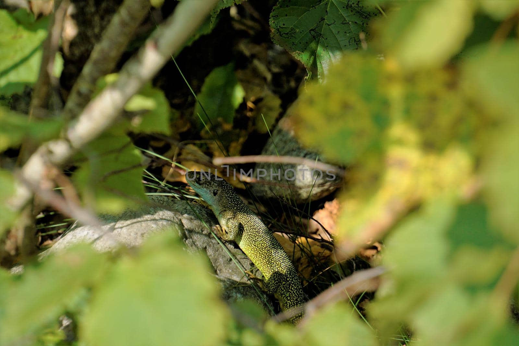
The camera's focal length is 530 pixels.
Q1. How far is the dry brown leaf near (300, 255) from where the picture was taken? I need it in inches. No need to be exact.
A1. 13 inches

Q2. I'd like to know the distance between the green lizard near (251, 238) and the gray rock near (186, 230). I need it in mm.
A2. 66 millimetres

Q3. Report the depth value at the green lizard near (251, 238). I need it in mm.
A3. 330 millimetres

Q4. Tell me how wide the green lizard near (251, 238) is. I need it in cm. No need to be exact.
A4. 2 centimetres

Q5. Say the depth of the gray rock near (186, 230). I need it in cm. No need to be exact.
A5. 27 centimetres

